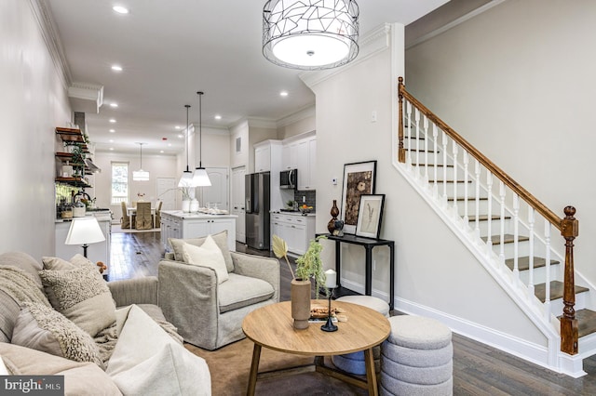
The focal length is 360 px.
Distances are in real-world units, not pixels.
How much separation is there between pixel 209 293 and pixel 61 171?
403 cm

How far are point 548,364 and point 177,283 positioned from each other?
285 centimetres

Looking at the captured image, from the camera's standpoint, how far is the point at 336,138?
490 centimetres

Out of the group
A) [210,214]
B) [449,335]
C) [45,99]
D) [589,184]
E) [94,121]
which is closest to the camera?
[449,335]

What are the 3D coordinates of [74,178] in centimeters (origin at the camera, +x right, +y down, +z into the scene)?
(-321, -29, 516)

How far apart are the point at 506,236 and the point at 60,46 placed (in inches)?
219

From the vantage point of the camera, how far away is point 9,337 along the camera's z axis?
1264mm

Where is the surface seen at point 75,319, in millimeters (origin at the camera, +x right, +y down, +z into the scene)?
(-1127, 617, 1819)

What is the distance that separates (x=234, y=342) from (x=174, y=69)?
4.03 metres

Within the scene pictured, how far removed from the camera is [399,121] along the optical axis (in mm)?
3939

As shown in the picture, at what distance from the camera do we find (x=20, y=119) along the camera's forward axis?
112 inches

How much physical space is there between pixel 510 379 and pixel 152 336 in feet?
7.64

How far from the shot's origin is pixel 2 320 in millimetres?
1280

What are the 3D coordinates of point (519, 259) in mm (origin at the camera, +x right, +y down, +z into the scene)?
(2134, 598, 3459)

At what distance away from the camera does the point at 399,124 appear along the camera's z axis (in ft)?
12.9

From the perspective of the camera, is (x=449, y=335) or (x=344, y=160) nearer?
(x=449, y=335)

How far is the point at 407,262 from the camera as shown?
3816 mm

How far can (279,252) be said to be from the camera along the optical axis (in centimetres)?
212

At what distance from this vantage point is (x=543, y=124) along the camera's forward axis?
11.7 feet

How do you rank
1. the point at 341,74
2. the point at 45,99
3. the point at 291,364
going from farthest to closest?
the point at 341,74, the point at 45,99, the point at 291,364

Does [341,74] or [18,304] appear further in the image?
[341,74]

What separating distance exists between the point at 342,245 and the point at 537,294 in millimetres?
2346
